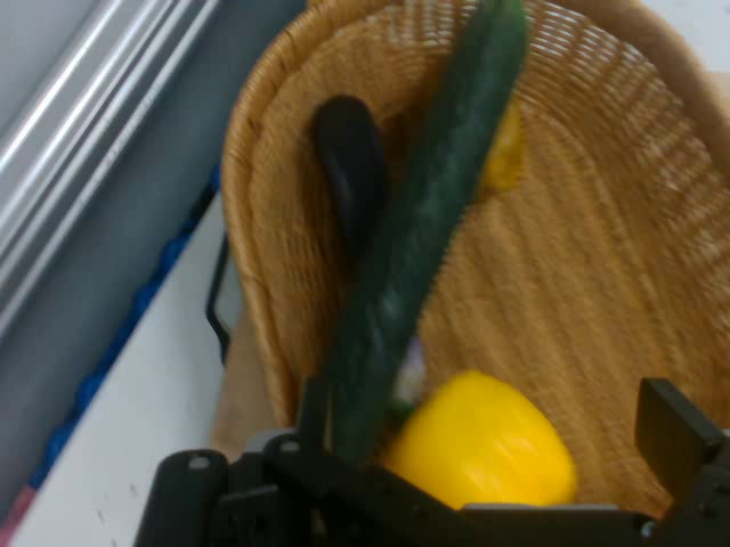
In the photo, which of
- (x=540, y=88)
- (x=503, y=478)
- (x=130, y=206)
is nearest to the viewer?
(x=503, y=478)

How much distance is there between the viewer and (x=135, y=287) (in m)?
0.725

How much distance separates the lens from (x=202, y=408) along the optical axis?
0.397 metres

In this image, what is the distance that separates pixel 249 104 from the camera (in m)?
0.375

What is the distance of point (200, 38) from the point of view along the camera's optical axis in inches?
24.98

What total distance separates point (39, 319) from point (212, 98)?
0.889 ft

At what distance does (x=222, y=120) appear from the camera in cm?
73.4

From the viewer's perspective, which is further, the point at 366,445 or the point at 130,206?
the point at 130,206

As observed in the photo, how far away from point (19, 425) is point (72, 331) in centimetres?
10.0

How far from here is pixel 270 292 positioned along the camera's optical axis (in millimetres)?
368

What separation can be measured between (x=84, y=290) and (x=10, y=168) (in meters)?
0.200

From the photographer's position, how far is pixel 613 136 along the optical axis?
0.417 metres

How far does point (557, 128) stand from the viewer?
1.431 feet

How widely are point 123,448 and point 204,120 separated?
0.407m

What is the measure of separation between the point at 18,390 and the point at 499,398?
1.635 ft

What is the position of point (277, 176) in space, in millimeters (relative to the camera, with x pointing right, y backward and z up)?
(-52, -406, 57)

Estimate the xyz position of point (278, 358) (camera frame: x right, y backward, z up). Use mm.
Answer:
(-43, -345, -43)

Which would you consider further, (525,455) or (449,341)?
(449,341)

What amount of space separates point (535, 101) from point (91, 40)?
0.327m

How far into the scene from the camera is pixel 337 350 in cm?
31.0

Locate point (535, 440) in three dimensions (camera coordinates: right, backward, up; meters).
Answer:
(0.075, -0.306, -0.074)

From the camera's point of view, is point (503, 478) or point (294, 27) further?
point (294, 27)

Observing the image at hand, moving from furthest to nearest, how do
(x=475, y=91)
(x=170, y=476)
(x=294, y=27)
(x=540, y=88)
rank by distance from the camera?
(x=540, y=88), (x=294, y=27), (x=475, y=91), (x=170, y=476)
